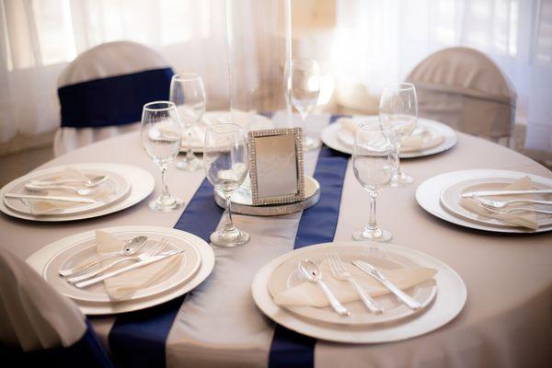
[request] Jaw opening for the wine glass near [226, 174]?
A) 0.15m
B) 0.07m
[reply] B
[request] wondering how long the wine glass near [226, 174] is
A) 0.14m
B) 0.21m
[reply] B
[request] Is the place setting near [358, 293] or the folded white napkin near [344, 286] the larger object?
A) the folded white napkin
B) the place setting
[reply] B
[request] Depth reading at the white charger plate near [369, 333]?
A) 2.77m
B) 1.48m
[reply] B
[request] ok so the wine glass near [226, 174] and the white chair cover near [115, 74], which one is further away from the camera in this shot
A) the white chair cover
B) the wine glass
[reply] A
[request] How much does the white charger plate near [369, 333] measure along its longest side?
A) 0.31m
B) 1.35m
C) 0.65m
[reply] A
